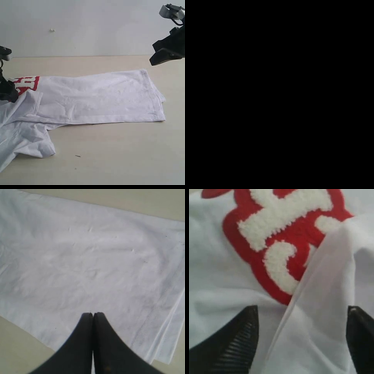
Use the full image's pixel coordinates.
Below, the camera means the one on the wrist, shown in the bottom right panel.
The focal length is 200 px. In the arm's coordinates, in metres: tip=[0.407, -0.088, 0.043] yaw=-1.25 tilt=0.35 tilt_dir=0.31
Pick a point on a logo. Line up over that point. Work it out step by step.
Logo: pixel (282, 222)
Going straight down, the gripper lands at: (303, 306)
Error right in the picture ≈ -0.015 m
Error up in the picture ≈ 0.062 m
Picture right, in the arm's axes = (cos(yaw), sin(yaw)) = (cos(-1.25), sin(-1.25)) = (0.315, -0.949)
Picture up, in the arm's axes = (-sin(yaw), cos(yaw)) = (0.949, 0.315)
Move = error right × picture right + error up × picture up = -0.015 × (0.315, -0.949) + 0.062 × (0.949, 0.315) = (0.054, 0.034) m
Target = tip + move = (0.407, -0.088) + (0.054, 0.034) = (0.461, -0.054) m
Distance to move = √(0.054² + 0.034²) = 0.064 m
Already lined up (within 0.02 m)? 0.064 ≥ 0.02, so no
